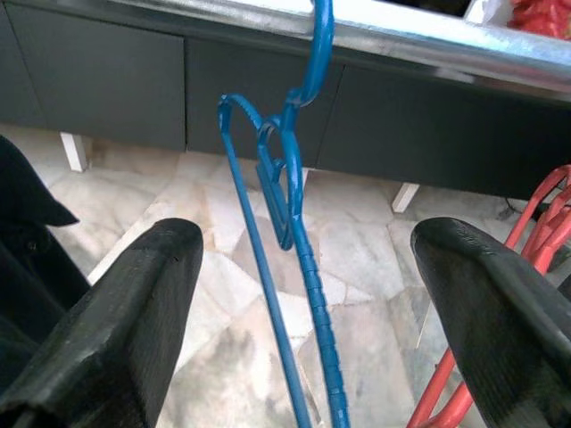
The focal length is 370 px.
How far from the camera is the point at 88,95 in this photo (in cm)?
88.9

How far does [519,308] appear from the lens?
0.06m

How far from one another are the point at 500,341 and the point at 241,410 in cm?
85.0

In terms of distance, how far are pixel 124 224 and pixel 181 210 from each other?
17.0 cm

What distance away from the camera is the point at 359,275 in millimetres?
1099

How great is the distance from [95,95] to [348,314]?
2.849 feet

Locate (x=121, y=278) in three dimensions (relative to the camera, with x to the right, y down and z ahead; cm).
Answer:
(-3.0, 1.2, 6.6)

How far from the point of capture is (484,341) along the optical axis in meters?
0.07

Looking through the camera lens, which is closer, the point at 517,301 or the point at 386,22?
the point at 517,301

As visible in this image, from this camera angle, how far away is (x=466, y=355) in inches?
3.03

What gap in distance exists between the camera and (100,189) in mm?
1139

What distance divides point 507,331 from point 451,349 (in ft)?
0.07

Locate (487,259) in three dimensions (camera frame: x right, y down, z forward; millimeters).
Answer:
(40, 9, 72)

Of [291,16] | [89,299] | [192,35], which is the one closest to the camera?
[89,299]

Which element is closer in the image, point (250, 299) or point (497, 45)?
point (497, 45)

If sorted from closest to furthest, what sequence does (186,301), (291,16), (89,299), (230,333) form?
(89,299)
(186,301)
(291,16)
(230,333)

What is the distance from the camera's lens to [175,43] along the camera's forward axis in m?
0.80

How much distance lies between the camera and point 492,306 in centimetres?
6.8

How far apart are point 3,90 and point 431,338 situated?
1.28m

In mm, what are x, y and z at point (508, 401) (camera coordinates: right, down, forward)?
(40, 34, 65)

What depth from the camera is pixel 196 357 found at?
855 millimetres

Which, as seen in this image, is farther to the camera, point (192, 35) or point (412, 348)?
point (412, 348)
